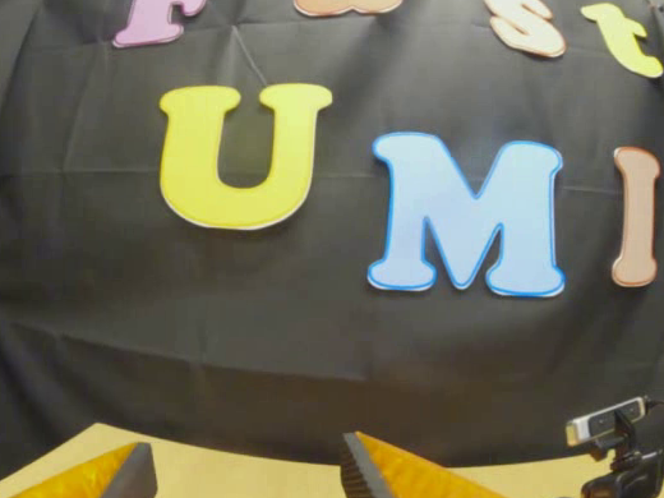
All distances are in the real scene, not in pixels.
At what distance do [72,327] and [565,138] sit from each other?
3.645ft

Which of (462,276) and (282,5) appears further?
(282,5)

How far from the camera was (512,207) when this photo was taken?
70.6cm

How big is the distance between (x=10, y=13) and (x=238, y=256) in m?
1.13

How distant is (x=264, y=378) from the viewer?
677mm

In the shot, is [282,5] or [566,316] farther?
[282,5]

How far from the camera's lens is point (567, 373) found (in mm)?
676

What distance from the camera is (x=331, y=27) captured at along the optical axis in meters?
0.79

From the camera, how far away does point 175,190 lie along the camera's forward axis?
2.421 feet

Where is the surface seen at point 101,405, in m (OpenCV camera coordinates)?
(-0.450, 0.365, 0.672)

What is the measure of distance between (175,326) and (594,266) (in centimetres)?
82.6

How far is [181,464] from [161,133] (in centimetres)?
71.9

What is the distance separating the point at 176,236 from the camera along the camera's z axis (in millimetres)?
719

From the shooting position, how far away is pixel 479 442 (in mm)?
662

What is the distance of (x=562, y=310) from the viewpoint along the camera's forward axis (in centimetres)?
68.7

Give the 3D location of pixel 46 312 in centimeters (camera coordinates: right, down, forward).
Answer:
(-59.7, 15.5, 70.2)

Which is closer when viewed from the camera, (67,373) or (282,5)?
(67,373)

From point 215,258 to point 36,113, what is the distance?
66.5cm

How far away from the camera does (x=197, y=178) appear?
74.2cm

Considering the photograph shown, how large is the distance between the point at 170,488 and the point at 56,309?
19.39 inches

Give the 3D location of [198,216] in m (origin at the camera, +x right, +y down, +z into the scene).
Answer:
(-0.248, -0.070, 0.733)
